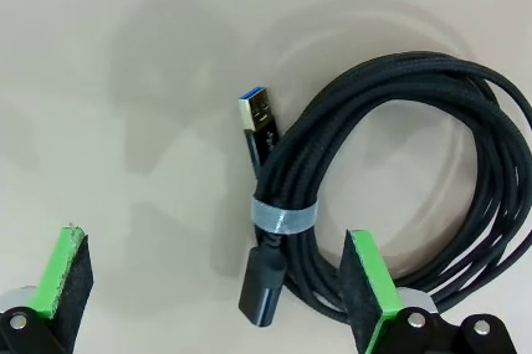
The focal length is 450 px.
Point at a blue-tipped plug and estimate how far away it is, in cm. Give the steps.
Location: (256, 117)
Endpoints: (251, 91), (267, 156)
Apparent size = sqrt((267 - 251)**2 + (156 - 91)**2) = 67 px
Physical size ~ 2.5 cm
Distance = focal length * physical size / apparent size = 450 * 2.5 / 67 = 16.8 cm
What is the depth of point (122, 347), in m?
0.206
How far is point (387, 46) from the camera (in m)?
0.161
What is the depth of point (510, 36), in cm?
15.9
